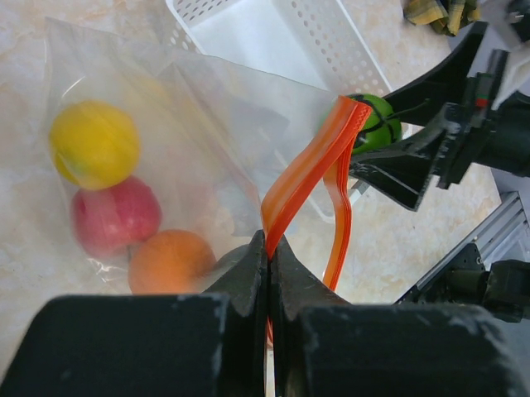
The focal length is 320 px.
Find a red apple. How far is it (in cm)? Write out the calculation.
Position in the image: (117, 217)
Edge pixels: (109, 188), (125, 250)
Size in the image = √((125 − 109)² + (250 − 188)²) = 64 px
Actual size ≈ 6.2 cm
Depth = focal length × actual size / size in the image = 320 × 6.2 / 64 = 31.0 cm
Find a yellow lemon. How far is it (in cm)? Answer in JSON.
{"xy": [87, 165], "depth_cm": 29.7}
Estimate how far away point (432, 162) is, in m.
0.232
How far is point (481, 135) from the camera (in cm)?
21.9
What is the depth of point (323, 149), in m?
0.124
